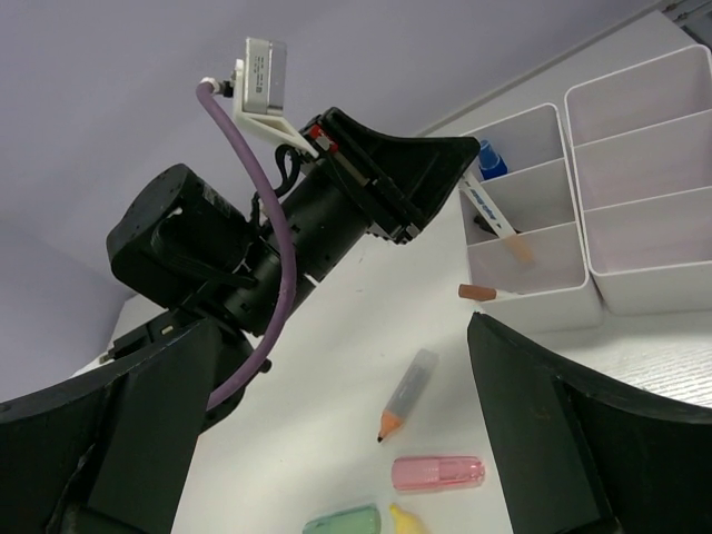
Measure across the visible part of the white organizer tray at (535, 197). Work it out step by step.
Physical span: about 19.0 cm
Opposite edges: (498, 122), (544, 330)
Span in pixels = sqrt((544 - 498)^2 + (330 - 122)^2) = 213 px
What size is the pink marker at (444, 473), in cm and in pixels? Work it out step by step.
Physical span: about 8.5 cm
Opposite edges: (392, 473), (484, 473)
Span in pixels = 484 - 392 = 92 px
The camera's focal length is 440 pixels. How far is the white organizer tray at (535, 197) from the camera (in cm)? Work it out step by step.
Distance = focal length * physical span / span in pixels = 440 * 19.0 / 213 = 39.2 cm
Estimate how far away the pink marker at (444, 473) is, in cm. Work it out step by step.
Distance = focal length * physical span / span in pixels = 440 * 8.5 / 92 = 40.7 cm
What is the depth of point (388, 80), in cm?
64.6
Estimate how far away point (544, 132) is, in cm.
38.3
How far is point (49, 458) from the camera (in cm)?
6.9
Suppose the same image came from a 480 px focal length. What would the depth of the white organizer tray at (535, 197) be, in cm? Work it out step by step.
Distance = focal length * physical span / span in pixels = 480 * 19.0 / 213 = 42.8 cm
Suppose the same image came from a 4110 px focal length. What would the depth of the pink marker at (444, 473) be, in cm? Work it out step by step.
Distance = focal length * physical span / span in pixels = 4110 * 8.5 / 92 = 379.7 cm
